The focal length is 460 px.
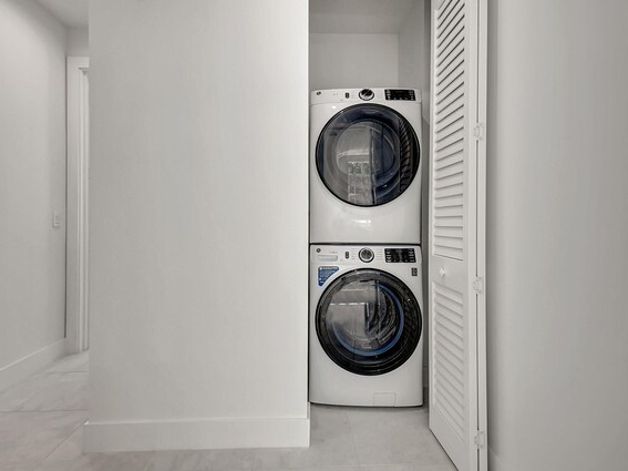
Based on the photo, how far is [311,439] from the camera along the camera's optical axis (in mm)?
2153

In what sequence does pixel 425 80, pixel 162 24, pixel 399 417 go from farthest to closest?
pixel 425 80, pixel 399 417, pixel 162 24

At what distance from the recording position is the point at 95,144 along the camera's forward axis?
2033 millimetres

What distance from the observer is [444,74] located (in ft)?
6.72

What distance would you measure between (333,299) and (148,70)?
4.71 feet

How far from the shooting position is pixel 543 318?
4.56ft

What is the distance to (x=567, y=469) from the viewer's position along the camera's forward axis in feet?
4.17

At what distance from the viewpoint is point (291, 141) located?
208cm

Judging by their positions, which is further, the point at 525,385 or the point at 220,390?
the point at 220,390

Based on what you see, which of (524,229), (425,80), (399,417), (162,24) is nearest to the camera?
(524,229)

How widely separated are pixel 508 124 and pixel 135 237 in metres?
1.58

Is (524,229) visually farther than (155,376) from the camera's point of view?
No

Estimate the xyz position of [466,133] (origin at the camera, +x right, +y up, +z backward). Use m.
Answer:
(0.57, 0.38, -1.73)

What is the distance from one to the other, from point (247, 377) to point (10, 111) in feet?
7.57

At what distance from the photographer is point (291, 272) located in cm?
210

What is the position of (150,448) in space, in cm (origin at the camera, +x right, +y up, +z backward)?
(-72, -94, -205)

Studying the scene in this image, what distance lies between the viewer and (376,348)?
2503 mm

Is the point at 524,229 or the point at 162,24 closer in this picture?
the point at 524,229

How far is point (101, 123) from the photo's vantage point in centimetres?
204

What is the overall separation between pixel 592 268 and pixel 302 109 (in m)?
1.36

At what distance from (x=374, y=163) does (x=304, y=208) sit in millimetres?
658

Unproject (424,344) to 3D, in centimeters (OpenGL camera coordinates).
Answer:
(66, -65, -276)

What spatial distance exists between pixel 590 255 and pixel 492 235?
562 millimetres
